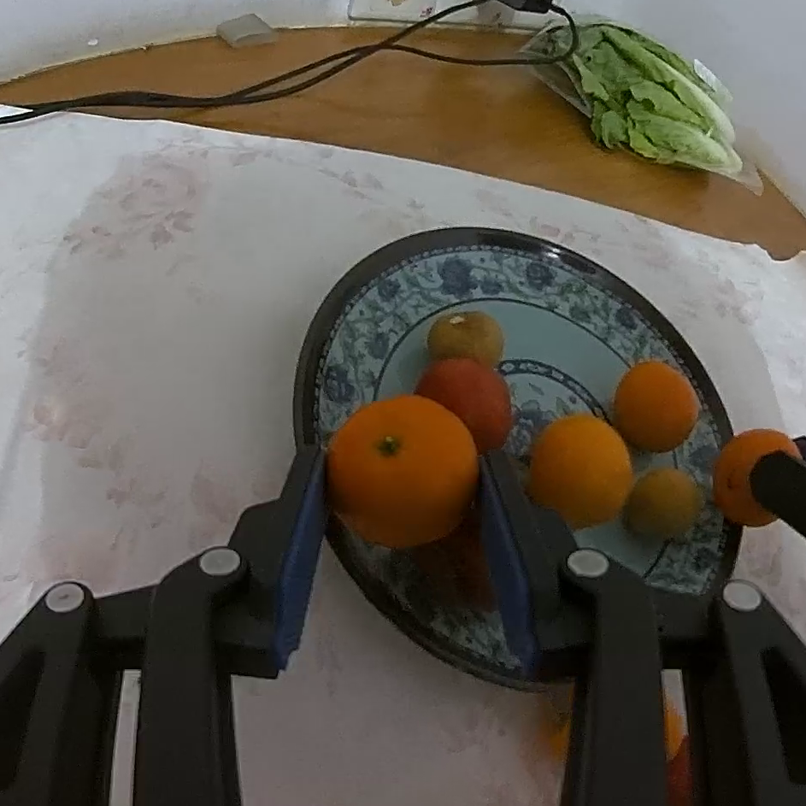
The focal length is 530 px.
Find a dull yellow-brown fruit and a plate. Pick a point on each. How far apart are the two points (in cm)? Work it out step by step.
Dull yellow-brown fruit: pixel (464, 337), depth ≈ 16.8 cm
Plate: pixel (385, 292), depth ≈ 18.8 cm
Offset across the image ≈ 3.0 cm
Depth offset = 18.8 - 16.8 = 2.0 cm
Distance = √(offset across the image² + depth offset²) = √(3.0² + 2.0²) = 3.6 cm
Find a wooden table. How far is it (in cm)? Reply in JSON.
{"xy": [420, 113], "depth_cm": 31.3}
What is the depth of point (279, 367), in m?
0.172
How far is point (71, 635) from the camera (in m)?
0.056
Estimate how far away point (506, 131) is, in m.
0.332
